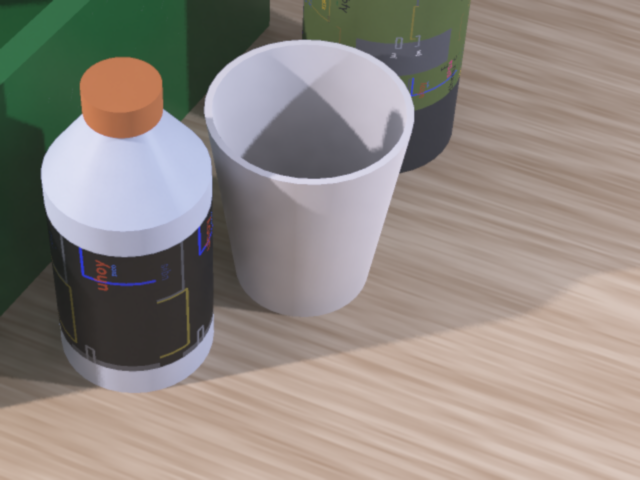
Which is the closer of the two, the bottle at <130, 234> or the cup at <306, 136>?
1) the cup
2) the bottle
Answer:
2)
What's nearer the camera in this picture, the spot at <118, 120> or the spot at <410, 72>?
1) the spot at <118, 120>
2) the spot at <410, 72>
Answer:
1)
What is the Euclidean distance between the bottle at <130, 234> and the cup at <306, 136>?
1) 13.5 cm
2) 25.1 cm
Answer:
1)
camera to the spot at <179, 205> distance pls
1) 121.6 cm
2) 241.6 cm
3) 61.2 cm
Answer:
3)
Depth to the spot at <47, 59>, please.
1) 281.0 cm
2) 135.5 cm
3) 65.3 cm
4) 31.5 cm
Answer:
3)
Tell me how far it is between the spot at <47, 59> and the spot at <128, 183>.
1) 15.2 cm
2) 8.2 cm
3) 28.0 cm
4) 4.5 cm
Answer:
2)
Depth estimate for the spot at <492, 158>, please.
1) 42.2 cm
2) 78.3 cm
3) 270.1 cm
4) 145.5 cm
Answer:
2)
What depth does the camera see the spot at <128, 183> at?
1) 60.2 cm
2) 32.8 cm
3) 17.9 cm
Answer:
1)
